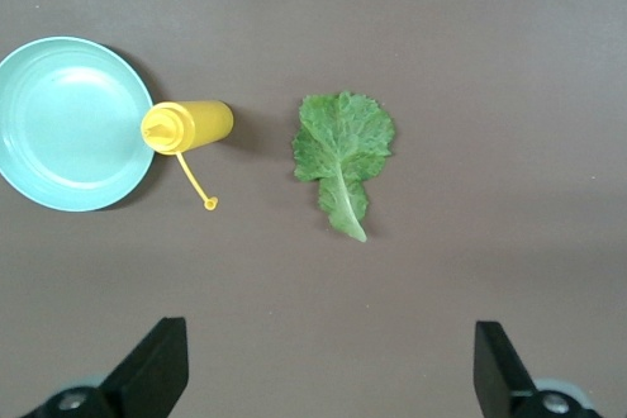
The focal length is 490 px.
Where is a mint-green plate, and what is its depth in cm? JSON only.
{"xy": [65, 104], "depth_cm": 56.8}
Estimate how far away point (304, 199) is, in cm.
59.0
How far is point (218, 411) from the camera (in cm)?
62.9
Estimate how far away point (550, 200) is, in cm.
58.8
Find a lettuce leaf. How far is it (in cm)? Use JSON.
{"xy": [341, 145], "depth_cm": 56.0}
